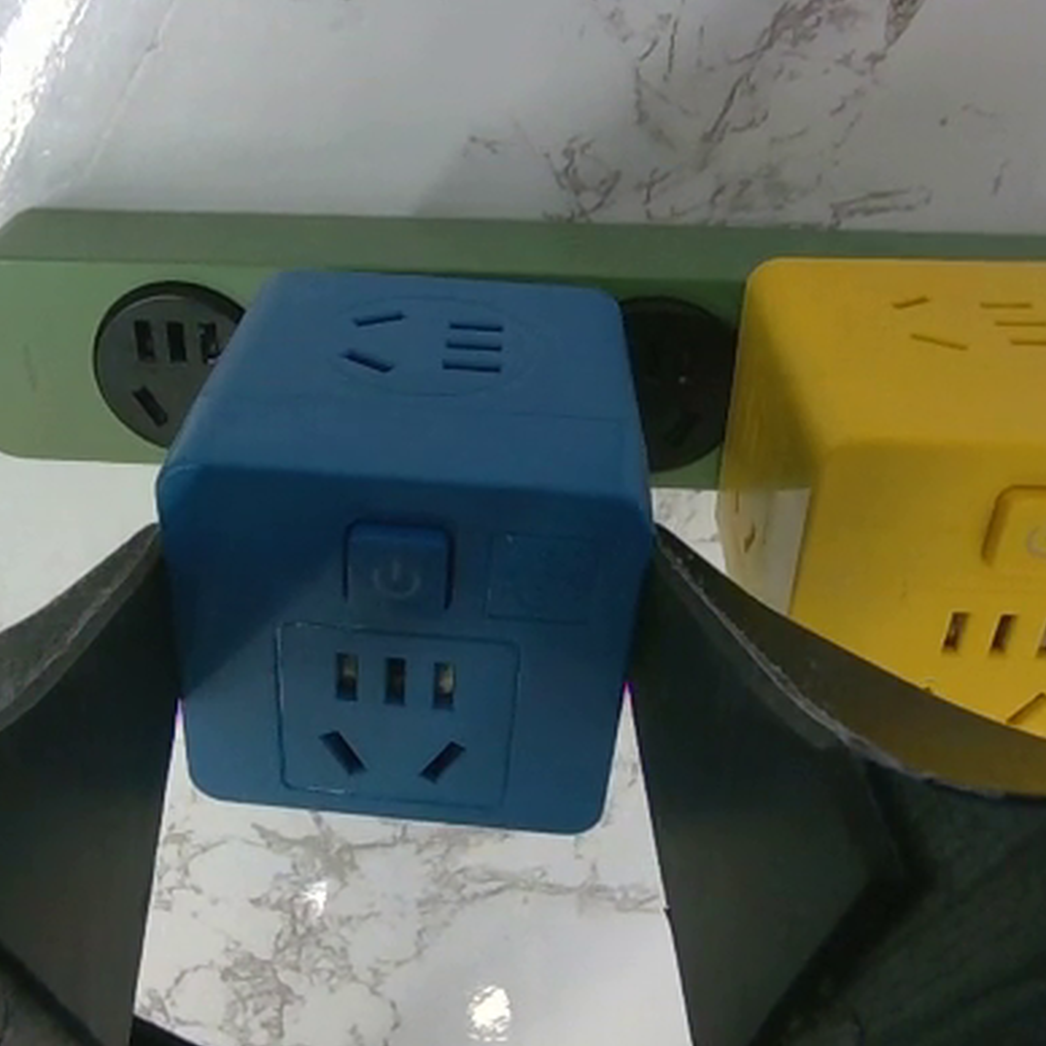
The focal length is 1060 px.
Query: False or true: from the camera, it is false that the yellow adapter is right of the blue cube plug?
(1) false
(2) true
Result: 1
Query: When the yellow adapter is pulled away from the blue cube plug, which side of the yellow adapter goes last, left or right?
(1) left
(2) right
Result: 1
